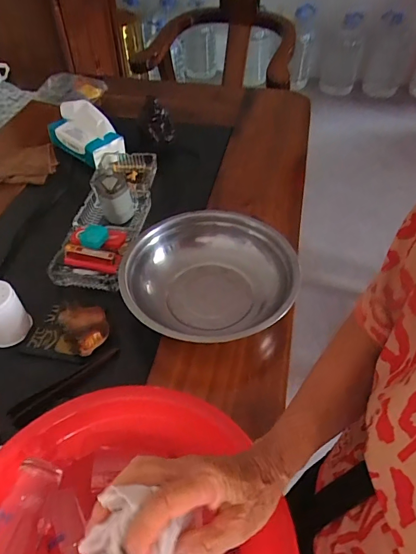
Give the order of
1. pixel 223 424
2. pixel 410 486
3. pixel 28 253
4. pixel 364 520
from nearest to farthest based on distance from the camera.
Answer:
pixel 410 486
pixel 364 520
pixel 223 424
pixel 28 253

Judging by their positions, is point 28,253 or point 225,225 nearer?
point 225,225

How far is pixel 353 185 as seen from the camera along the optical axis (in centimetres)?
210.1

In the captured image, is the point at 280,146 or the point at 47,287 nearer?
the point at 47,287

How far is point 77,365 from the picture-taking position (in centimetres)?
57.2

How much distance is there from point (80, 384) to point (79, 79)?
0.901 metres

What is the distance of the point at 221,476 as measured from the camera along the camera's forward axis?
0.288 meters

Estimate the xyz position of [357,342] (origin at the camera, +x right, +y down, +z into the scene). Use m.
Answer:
(0.140, 0.061, 0.380)

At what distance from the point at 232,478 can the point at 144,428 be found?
195 mm

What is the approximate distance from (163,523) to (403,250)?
10.62 inches

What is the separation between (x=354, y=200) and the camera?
2072 mm

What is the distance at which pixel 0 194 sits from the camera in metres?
0.834

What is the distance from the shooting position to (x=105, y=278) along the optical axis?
65.0cm

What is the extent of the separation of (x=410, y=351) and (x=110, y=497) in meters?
0.242

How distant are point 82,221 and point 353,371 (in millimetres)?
588

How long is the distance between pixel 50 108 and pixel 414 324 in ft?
3.418

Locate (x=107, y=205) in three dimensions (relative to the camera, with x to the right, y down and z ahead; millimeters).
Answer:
(-186, -131, 750)

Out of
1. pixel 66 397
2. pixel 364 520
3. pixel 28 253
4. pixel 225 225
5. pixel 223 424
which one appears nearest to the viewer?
pixel 364 520

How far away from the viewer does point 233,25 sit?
1609 mm

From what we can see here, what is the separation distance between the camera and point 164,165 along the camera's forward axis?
0.986 meters

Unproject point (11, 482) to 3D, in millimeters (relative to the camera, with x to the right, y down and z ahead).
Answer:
(-193, 202, 400)

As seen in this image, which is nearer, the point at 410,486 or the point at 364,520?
the point at 410,486

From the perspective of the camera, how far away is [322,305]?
1394mm
